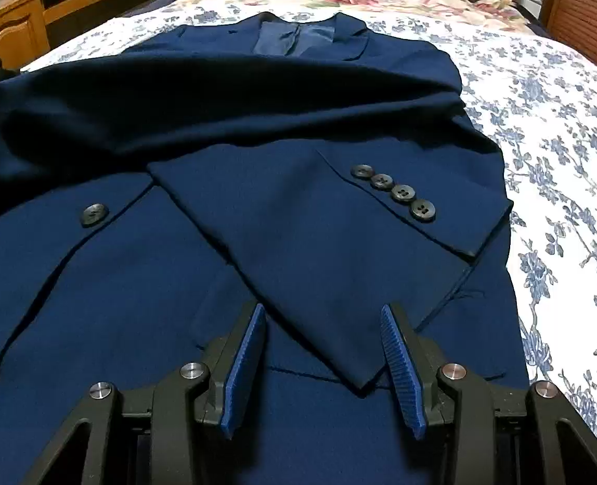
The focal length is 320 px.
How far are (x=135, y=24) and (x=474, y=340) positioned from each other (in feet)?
2.785

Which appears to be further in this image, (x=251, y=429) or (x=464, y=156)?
(x=464, y=156)

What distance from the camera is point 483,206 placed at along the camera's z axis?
15.5 centimetres

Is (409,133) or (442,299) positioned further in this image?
(409,133)

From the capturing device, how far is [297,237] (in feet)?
0.467

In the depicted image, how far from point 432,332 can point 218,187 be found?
0.120 metres

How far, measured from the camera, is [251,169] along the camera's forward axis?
0.170m

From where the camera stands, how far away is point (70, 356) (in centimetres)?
10.7

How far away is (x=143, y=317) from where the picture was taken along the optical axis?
122mm

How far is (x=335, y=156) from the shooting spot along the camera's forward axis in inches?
7.15

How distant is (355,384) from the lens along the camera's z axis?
102 mm

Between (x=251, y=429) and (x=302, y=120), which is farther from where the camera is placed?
(x=302, y=120)

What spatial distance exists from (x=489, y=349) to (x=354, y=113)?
154mm

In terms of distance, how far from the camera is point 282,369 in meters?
0.110

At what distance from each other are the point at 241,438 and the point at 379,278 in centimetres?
8.1

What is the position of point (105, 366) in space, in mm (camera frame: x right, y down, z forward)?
(-76, 48, 107)

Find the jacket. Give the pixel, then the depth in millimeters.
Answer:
(117, 280), 134 millimeters

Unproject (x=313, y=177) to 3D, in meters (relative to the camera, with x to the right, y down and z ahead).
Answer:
(0.008, -0.033, 0.168)
